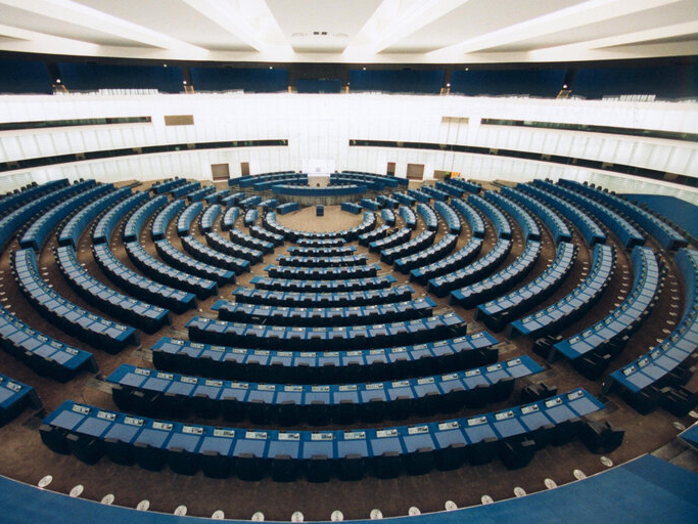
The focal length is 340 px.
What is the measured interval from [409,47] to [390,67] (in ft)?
22.0

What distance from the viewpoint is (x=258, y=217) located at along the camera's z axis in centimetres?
2567

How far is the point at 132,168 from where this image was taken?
102 ft

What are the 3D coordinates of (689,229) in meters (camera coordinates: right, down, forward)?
(19.45, -1.84, 19.90)

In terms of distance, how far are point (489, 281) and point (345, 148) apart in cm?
2555

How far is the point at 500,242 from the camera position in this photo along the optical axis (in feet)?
62.0

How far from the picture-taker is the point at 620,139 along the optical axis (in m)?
26.2

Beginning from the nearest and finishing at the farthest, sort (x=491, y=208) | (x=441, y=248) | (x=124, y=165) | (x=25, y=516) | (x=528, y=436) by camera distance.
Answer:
(x=25, y=516), (x=528, y=436), (x=441, y=248), (x=491, y=208), (x=124, y=165)

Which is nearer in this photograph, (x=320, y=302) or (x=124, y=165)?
(x=320, y=302)

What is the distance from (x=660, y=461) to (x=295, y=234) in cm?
1849

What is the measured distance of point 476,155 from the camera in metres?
34.0

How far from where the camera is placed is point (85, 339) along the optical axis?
37.9 ft

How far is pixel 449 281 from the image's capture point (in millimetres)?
15320

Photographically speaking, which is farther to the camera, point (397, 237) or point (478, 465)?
point (397, 237)

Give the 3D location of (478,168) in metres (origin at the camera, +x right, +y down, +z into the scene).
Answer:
(13.09, -9.46, 34.57)

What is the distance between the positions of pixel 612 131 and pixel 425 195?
14804 mm

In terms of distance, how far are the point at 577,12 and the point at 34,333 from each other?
1076 inches

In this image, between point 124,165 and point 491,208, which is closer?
point 491,208

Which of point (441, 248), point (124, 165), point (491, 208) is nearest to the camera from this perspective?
point (441, 248)

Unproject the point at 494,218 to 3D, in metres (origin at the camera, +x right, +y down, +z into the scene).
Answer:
(9.73, -2.92, 23.02)

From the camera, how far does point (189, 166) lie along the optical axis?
33.5 metres

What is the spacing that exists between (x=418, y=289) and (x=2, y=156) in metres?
30.6

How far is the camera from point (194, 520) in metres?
5.66
